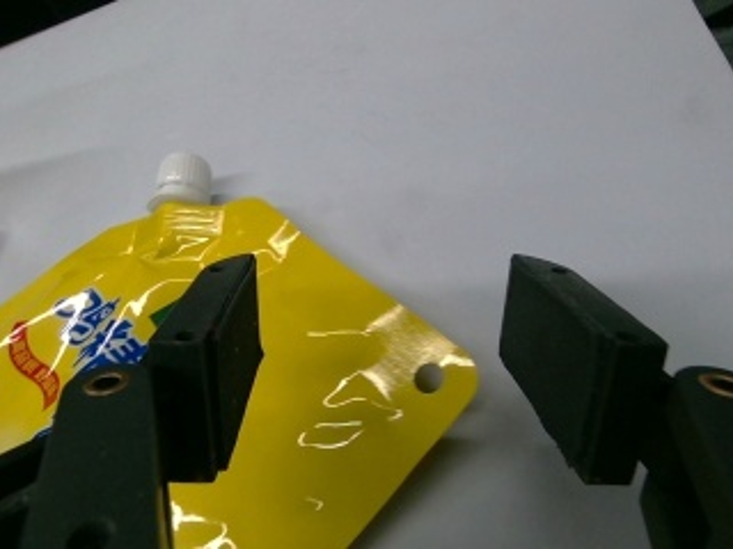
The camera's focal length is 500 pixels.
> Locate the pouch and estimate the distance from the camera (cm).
x=335, y=332, 14.0 centimetres
